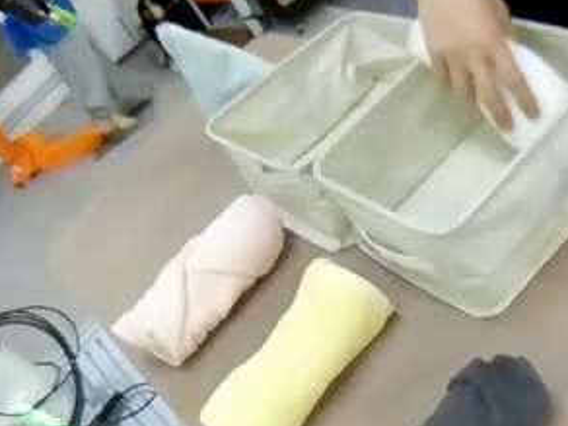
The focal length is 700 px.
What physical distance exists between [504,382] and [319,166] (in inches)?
12.30

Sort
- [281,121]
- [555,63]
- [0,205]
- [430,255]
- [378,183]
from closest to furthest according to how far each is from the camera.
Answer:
1. [430,255]
2. [555,63]
3. [378,183]
4. [281,121]
5. [0,205]

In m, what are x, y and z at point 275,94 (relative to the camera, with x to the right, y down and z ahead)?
(-0.014, -0.161, 0.954)

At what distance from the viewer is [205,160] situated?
1144 millimetres

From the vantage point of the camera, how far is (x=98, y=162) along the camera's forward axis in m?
3.543

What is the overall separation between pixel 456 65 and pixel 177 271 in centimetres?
39.7

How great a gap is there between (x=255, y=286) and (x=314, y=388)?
0.742 feet

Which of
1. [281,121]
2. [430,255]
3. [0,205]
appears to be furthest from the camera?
[0,205]

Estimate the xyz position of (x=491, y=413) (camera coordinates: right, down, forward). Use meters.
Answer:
(0.160, 0.155, 0.516)

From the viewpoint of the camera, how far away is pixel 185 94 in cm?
357.9

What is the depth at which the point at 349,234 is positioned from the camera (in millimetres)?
828

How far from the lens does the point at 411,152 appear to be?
815mm

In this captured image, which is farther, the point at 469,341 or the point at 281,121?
the point at 281,121

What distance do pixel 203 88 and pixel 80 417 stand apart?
0.559 metres

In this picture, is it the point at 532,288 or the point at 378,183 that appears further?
the point at 378,183

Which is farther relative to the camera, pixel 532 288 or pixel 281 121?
pixel 281 121

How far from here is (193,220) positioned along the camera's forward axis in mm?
1041

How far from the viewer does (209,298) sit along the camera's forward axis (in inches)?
32.52

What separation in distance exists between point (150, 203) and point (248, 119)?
28.7 cm

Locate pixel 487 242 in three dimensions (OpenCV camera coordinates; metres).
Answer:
(0.178, 0.024, 0.605)

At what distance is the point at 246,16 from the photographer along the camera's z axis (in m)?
3.537

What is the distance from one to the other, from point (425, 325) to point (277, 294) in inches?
8.29

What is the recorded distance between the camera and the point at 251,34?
11.972ft
